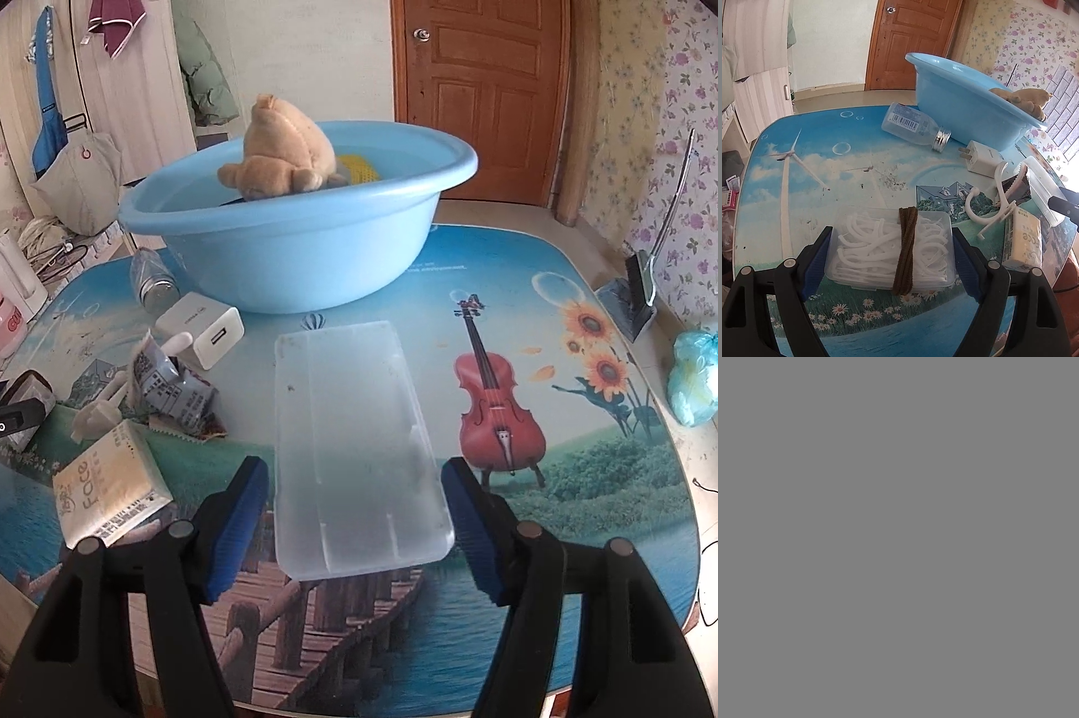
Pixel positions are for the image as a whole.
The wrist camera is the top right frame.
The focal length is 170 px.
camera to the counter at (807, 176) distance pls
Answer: 14.4 centimetres
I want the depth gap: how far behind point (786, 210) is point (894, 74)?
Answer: 136.4 centimetres
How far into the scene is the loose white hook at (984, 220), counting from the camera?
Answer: 13.8 centimetres
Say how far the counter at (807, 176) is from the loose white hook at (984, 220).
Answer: 17.1 centimetres
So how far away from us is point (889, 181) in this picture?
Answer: 16.0 centimetres
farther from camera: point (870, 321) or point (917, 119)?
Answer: point (917, 119)
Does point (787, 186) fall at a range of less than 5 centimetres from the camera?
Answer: no
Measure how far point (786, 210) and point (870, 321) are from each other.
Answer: 11.0 centimetres
